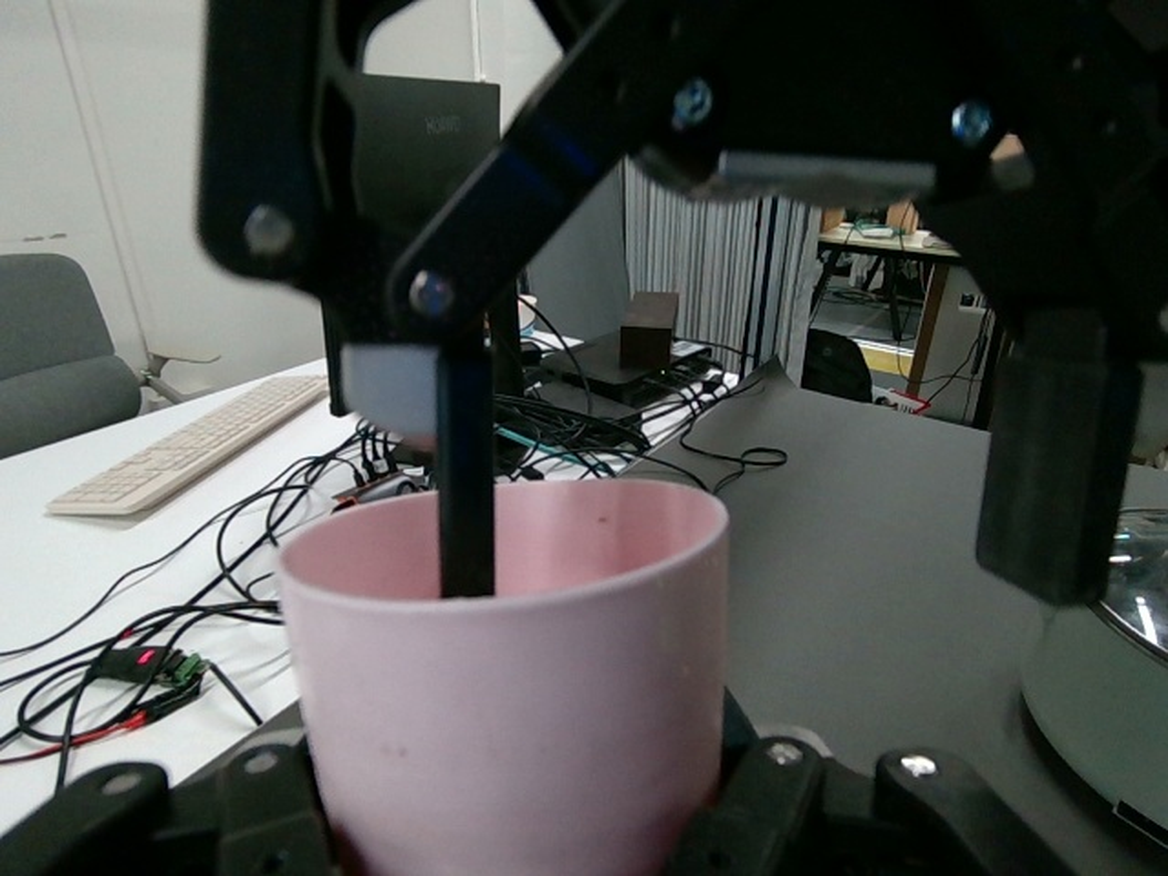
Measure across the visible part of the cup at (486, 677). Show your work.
Physical span ≈ 6.1 cm
Edges: (298, 677), (723, 677)
Span in pixels = 723 − 298 = 425 px
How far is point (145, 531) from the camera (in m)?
0.79
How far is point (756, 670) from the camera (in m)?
0.60
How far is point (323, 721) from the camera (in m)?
0.09
